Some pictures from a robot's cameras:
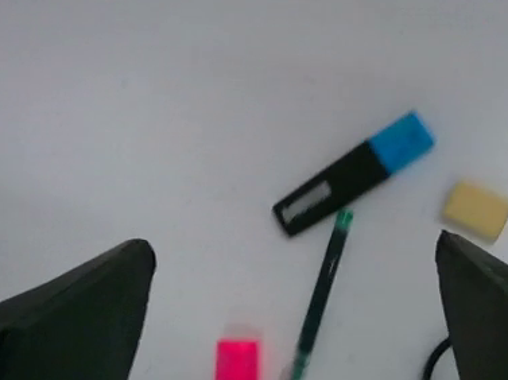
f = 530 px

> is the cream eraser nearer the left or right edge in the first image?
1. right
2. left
1. right
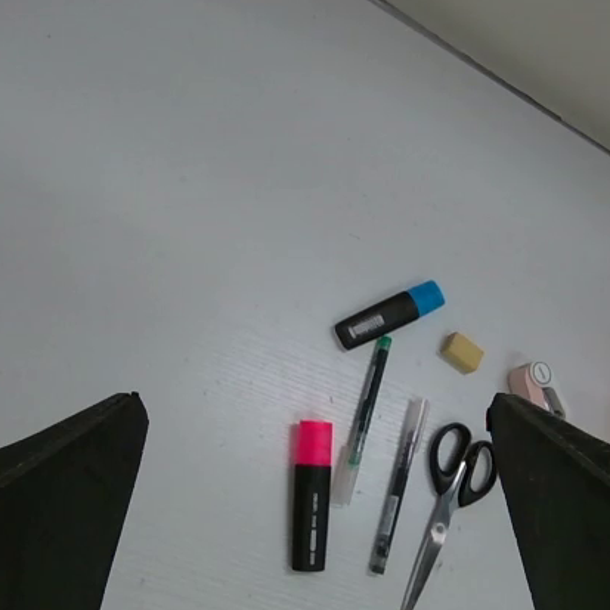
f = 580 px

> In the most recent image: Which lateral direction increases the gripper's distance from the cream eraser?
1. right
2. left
2. left
